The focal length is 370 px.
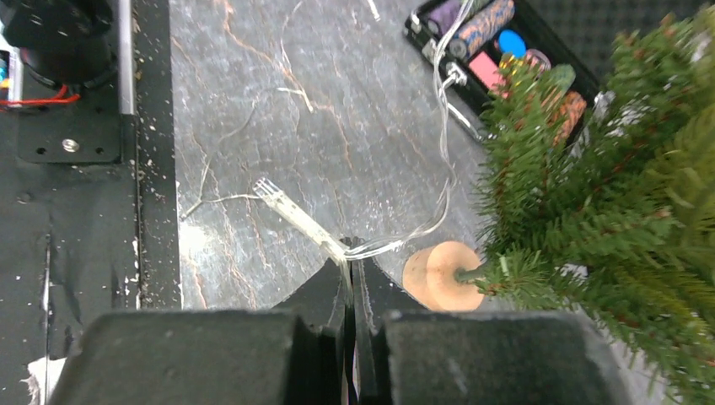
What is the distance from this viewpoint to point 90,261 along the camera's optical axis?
294mm

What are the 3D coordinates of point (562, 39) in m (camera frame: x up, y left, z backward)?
(0.270, -0.339, -0.591)

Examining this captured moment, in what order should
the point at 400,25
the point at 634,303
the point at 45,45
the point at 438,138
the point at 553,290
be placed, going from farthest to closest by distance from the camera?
the point at 400,25, the point at 438,138, the point at 45,45, the point at 553,290, the point at 634,303

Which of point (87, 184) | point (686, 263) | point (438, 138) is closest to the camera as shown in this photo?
point (686, 263)

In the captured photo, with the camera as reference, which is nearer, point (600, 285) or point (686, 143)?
point (686, 143)

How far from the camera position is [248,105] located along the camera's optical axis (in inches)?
15.43

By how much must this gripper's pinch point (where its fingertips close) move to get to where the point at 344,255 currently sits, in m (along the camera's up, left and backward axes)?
(0.000, 0.003, 0.029)

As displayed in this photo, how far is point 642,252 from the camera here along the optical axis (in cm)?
17.7

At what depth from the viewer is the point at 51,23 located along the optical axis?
24.3cm

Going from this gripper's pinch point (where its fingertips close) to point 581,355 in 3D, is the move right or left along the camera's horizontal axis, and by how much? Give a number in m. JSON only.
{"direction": "right", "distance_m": 0.021}

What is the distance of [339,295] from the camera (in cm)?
8.8

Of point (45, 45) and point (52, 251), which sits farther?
point (52, 251)

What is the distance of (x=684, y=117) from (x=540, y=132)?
0.193 feet

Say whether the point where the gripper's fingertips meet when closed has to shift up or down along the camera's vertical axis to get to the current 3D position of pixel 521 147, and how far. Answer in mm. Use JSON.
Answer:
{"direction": "up", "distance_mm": 48}

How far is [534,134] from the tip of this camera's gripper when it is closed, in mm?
118

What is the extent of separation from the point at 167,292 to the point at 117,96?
18.5 centimetres

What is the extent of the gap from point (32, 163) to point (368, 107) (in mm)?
334

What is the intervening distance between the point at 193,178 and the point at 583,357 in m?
0.364

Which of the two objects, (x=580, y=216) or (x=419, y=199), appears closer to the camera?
(x=580, y=216)

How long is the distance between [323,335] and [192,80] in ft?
1.310

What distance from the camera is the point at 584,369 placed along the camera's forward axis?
0.031m

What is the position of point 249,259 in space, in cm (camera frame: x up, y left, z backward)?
(-5.3, 10.0, -34.5)

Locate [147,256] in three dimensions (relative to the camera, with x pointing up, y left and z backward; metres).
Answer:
(-0.045, 0.181, -0.314)

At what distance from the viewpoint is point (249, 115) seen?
1.276 feet

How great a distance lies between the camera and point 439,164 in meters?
0.469

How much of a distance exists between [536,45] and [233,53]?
0.476 metres

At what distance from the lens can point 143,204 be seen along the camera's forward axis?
0.326 metres
